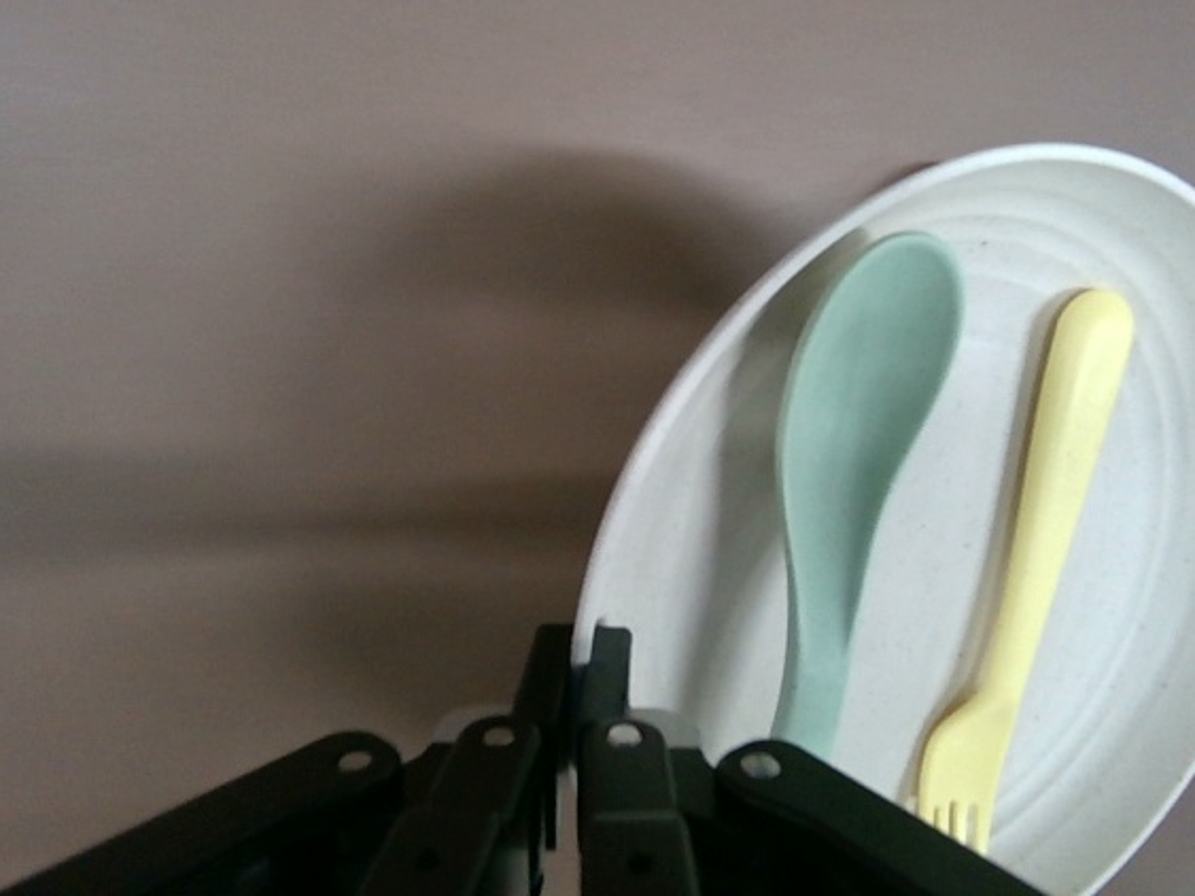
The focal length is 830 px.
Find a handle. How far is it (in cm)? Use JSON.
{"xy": [1096, 328], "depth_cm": 16.9}
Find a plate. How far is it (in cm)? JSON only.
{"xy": [1170, 576], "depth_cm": 20.0}
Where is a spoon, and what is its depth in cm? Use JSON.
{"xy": [877, 342], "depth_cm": 15.0}
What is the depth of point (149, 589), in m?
0.232
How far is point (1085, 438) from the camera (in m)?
0.177
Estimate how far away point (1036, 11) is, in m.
0.285
